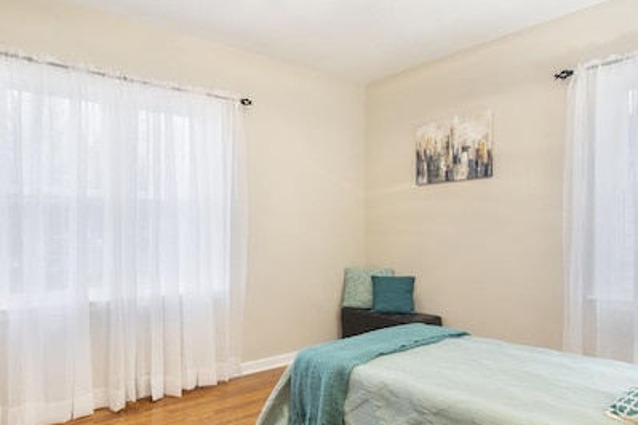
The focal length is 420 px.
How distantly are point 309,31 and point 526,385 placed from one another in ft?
8.69

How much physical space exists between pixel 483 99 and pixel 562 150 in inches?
28.6

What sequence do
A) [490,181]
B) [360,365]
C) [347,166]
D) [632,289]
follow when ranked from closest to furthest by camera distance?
[360,365]
[632,289]
[490,181]
[347,166]

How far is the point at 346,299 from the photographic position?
13.9 ft

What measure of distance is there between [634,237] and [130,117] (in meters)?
3.30

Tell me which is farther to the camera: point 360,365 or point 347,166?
point 347,166

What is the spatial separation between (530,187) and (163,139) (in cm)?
274

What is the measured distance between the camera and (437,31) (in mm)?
3446

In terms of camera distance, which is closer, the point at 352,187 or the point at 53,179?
the point at 53,179

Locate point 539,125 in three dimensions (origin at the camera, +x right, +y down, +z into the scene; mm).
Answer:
(1561, -637, 3461)

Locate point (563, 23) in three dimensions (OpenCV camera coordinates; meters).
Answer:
(1.66, -1.33, 3.35)

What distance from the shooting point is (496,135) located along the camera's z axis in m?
3.67

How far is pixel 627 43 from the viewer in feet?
10.2

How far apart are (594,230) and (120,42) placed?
3427 millimetres

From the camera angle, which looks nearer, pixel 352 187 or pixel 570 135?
pixel 570 135

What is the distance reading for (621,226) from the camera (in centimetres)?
302

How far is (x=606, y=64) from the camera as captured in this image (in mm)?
3135

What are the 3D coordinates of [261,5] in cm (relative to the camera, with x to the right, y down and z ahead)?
(-41, -139, 282)

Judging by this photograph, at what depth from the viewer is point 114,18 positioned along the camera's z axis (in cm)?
276

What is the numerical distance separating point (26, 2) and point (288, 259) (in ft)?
9.09

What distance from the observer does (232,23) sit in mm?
3028

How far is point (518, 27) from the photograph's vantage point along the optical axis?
3497 mm

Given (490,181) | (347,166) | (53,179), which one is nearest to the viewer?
(53,179)
